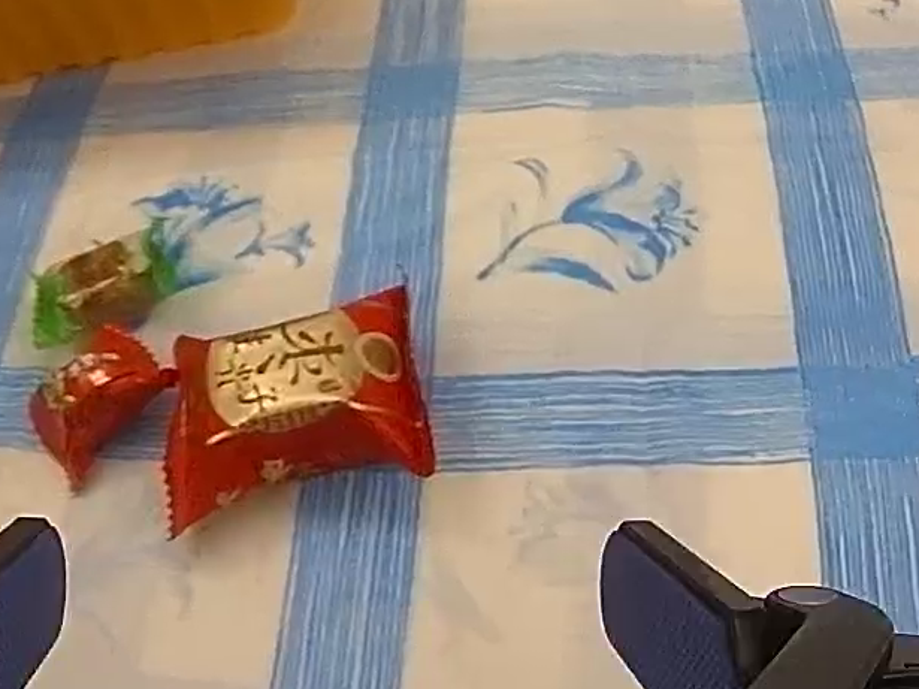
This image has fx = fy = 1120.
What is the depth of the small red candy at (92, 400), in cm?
28.8
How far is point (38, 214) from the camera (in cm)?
33.7
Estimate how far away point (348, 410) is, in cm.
23.9
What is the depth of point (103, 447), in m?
0.278
